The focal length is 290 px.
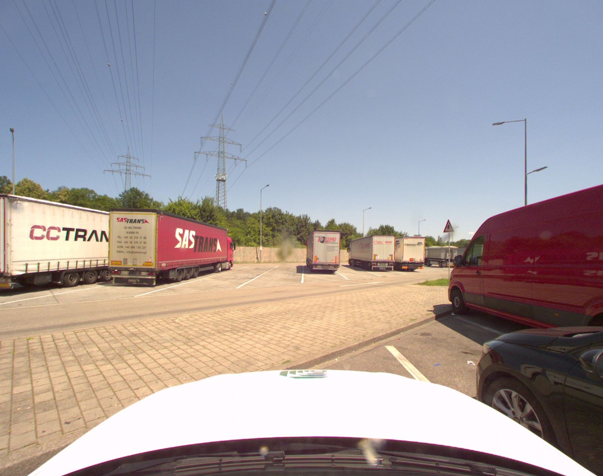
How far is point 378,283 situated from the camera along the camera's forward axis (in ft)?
57.3

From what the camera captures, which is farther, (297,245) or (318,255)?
(297,245)

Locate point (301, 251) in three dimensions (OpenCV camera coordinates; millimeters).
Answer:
(-135, 2730, 55841)

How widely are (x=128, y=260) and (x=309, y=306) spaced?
446 inches

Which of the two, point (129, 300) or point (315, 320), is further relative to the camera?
point (129, 300)

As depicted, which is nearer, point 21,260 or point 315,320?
point 315,320

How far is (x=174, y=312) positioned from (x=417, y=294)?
8.70m

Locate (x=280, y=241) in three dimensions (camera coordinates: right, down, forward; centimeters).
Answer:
(-400, 73, 5567)

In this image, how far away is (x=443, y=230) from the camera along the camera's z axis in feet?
55.9

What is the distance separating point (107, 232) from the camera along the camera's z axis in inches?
676

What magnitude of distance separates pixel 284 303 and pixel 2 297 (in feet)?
37.8

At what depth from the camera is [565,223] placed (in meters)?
4.57

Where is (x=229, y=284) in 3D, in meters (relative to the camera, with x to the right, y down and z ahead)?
(-4.34, 2.77, 17.32)

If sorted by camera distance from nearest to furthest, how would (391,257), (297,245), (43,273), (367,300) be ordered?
(367,300) → (43,273) → (391,257) → (297,245)

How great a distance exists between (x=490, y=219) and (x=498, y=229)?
503 millimetres

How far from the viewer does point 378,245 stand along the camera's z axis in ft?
105

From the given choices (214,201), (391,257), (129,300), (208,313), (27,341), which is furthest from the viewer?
(214,201)

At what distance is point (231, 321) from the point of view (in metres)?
6.36

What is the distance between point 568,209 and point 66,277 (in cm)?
1850

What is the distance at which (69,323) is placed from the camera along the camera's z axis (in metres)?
6.72

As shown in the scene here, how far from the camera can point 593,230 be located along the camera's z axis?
13.4 feet

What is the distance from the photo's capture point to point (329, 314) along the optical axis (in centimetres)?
730

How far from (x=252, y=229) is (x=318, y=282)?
3378 cm
